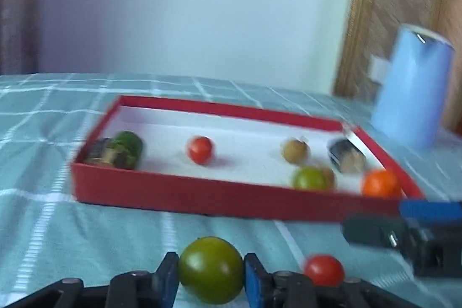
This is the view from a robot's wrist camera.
If the image were flipped so that up becomes down, which side of the orange fruit at (381, 183) would the green tomato at (211, 265) be on, left or right?
a) left
b) right
a)
Trimming the image from the top edge downward, which of the red cherry tomato at (323, 269) or the orange fruit at (381, 183) stays visible longer?
a) the orange fruit
b) the red cherry tomato
b)
Cropping away the upper part of the picture bit by bit, which of the orange fruit at (381, 183) or the red cherry tomato at (323, 269) is the last to remain?
a) the red cherry tomato
b) the orange fruit
a)
Suppose a camera move to centre the light blue kettle is too small. Which side of centre will the light blue kettle still be on, right or left?
a) left
b) right
b)
If the camera had to face away from the light blue kettle, which way would it rotate, right or left?
a) left
b) right
a)
Is it wrong to say that the green tomato at (211, 265) sits left of the orange fruit at (381, 183) from the camera's point of view?
a) no
b) yes
a)
